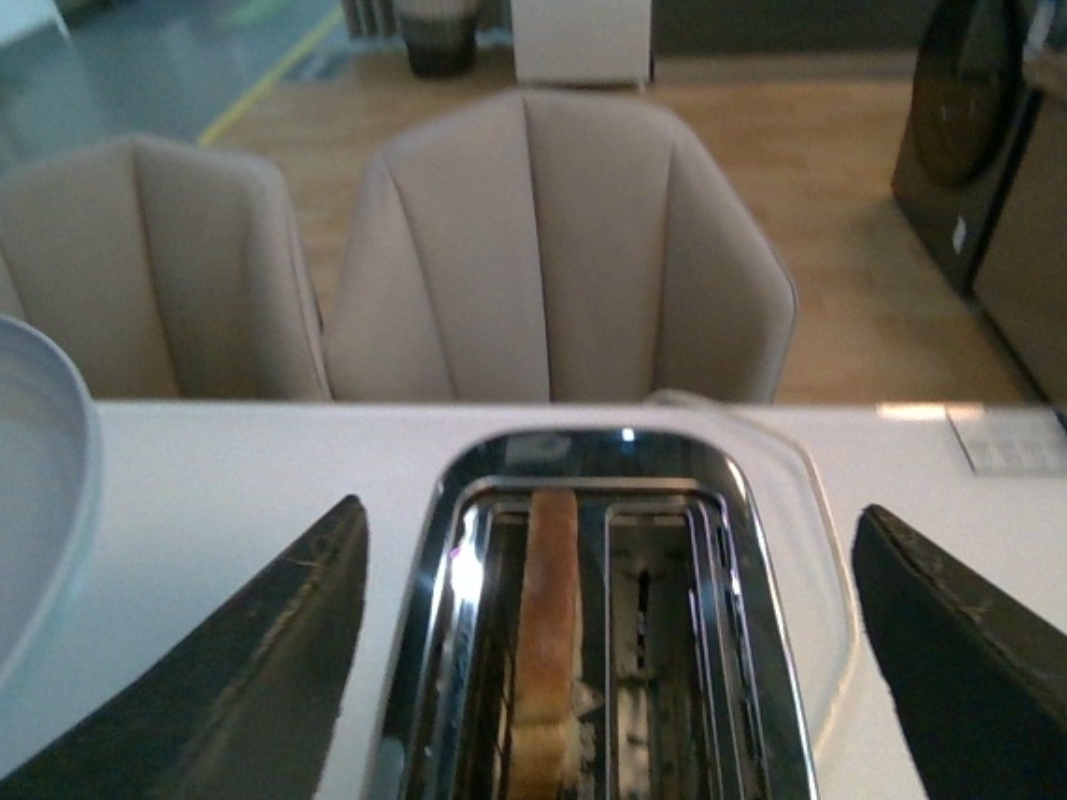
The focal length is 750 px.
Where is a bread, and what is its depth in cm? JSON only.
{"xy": [550, 640], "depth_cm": 25.5}
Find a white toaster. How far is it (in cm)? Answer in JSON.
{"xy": [722, 481], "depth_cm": 34.6}
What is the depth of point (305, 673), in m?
0.079
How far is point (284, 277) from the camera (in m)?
0.737
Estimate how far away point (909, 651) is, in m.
0.086
